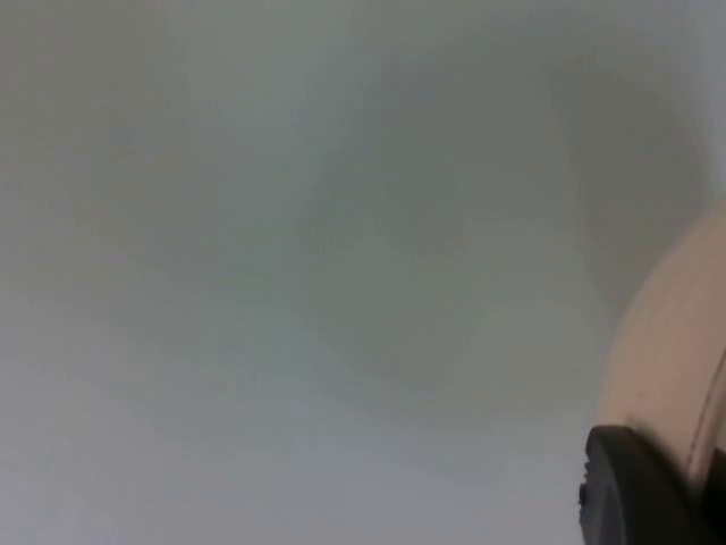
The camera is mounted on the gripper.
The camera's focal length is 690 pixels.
**Question:** What's the range from the camera to pixel (241, 210)? A rough figure will do. Don't use digits.
**Answer:** Two hundred twenty-three millimetres

**Question:** What's the range from the camera to pixel (255, 199)? A rough figure will do. Don't use digits.
**Answer:** Two hundred twenty-four millimetres

**Question:** depth from camera for pixel (107, 305)
A rough figure will do. Don't use digits.
**Answer:** Two hundred twenty millimetres

**Question:** what is distance of pixel (328, 135) to the camera
A rough figure will do. Don't use digits.
**Answer:** Two hundred twenty-five millimetres

**Question:** Is it pixel (499, 484) or pixel (8, 57) that's closer to the camera?
**Answer:** Pixel (8, 57)

**Question:** how far pixel (499, 484) from pixel (8, 57)
A rough figure will do. Don't use digits.
**Answer:** Two hundred ten millimetres

**Question:** how far pixel (255, 199) from pixel (296, 243)
A rough figure will do. Don't use digits.
**Answer:** Nineteen millimetres

